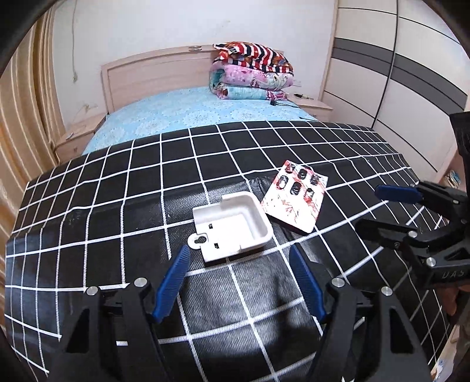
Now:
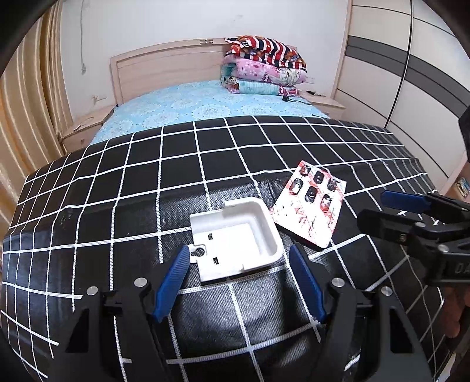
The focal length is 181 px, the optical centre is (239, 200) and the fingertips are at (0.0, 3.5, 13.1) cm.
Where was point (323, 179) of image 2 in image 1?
[306, 175]
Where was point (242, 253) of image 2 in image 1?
[239, 237]
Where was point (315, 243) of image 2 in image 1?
[300, 229]
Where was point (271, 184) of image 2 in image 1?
[260, 181]
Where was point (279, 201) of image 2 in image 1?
[267, 195]
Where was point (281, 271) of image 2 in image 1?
[273, 253]
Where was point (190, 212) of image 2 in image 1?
[192, 206]
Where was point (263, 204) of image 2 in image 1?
[254, 197]
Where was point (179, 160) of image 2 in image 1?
[178, 164]
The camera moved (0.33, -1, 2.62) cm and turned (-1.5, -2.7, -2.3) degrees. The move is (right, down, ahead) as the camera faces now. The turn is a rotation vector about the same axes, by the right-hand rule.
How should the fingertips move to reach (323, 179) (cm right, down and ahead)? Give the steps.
Same point in image 1: (306, 175)
Lens distortion: small
Corrected for the turn = (306, 175) rotated by (1.5, 2.7, 2.3) degrees = (317, 173)
Disparity in x = 317 - 323 = -6 px, too small to triangulate
Estimated depth ~ 17.8 cm
Right of the camera ~ 8.9 cm
Down from the camera ~ -2.3 cm
From the fingertips = (right, down, depth) - fingertips = (8.9, -2.3, 17.8) - (0.0, 3.5, 13.1) = (8.9, -5.8, 4.7) cm
Between the fingers? no
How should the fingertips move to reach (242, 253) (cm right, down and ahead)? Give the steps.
Same point in image 1: (239, 237)
Lens distortion: small
Corrected for the turn = (239, 237) rotated by (1.5, 2.7, 2.3) degrees = (246, 232)
Disparity in y = 232 - 253 = -21 px
Pixels from centre = 232 - 200 = 32 px
Depth = (focal length * move down - pixels from centre * move ahead) / disparity = (181 * (-1) - 32 * 2.62) / (-21) = (-181 - 83.84) / (-21) = -264.84 / (-21) = 12.6 cm
Right of the camera = (x - centre x) * depth / focal length = (242 - 239) * 12.6 / 181 = 0.2 cm
Down from the camera = (y - centre y) * depth / focal length = (253 - 200) * 12.6 / 181 = 3.7 cm
From the fingertips = (right, down, depth) - fingertips = (0.2, 3.7, 12.6) - (0.0, 3.5, 13.1) = (0.2, 0.2, -0.5) cm
Between the fingers? yes
